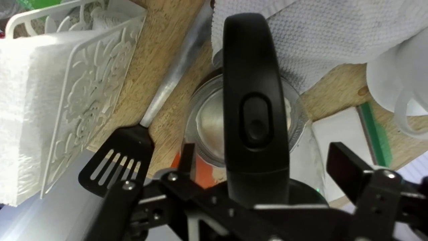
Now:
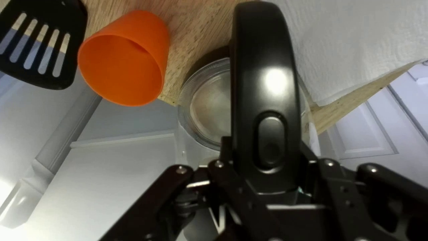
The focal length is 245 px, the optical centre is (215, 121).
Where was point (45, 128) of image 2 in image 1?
[75, 210]
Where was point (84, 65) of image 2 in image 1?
hidden
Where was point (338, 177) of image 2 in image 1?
on the gripper
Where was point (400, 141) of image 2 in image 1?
hidden
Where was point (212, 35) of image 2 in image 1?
hidden
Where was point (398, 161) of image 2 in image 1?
hidden
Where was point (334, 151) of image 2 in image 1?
hidden
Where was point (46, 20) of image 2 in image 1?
[126, 153]
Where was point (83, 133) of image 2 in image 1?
hidden
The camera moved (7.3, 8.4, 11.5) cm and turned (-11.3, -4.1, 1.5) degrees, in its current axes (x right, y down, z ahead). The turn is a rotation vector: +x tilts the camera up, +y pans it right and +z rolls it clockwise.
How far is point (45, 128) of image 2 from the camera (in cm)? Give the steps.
Match in image 1: (75, 210)
Lens distortion: small
With the camera's turn undone = (75, 210) rotated by (11.3, 4.1, -1.5) degrees = (105, 159)
Shift in x = 105 - 45 = 60 px
Pixels from centre = 105 - 215 = -110 px
Depth = (focal length × move right - pixels from centre × move ahead) / shift = (245 × 7.3 - (-110) × 11.5) / 60 = (1788.5 - (-1265)) / 60 = 3053.5 / 60 = 50.9 cm
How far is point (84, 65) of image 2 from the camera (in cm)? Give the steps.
Match in image 1: hidden, so can't triangulate
Depth ≈ 22.0 cm
